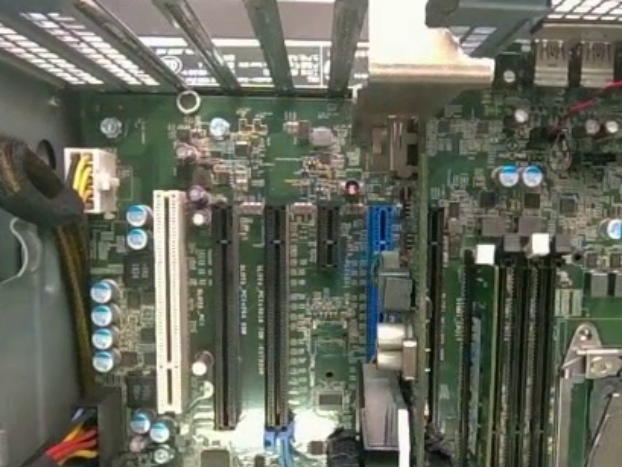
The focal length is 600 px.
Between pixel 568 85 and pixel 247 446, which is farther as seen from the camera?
pixel 247 446

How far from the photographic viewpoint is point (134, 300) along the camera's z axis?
0.242 m

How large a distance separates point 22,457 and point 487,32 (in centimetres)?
19.6

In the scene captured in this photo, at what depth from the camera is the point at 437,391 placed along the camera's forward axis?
0.242 metres

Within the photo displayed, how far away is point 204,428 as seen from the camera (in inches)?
9.62

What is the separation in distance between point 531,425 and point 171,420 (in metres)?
0.150

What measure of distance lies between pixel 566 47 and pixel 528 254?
0.079 meters

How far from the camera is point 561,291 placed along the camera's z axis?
0.240 metres

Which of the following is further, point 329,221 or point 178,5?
point 329,221

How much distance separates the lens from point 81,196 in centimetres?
21.3

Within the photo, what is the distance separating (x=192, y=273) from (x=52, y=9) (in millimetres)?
121

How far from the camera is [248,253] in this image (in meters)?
0.243

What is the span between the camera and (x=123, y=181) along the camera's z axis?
0.242 metres

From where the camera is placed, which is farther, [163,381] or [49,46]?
[163,381]

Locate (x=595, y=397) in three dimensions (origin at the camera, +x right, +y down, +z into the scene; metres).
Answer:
(0.120, 0.069, 0.240)

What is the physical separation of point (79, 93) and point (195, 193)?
60 mm

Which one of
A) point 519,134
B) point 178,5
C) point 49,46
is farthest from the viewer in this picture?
point 519,134

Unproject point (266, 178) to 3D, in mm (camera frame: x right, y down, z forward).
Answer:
(-17, -21, 242)

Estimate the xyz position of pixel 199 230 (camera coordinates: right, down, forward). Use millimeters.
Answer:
(-43, -1, 241)

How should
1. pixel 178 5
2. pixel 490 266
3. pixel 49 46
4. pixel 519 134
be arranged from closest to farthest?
pixel 178 5 → pixel 49 46 → pixel 490 266 → pixel 519 134

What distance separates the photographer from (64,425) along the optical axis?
233 mm

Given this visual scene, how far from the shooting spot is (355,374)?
244mm

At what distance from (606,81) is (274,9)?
5.61 inches
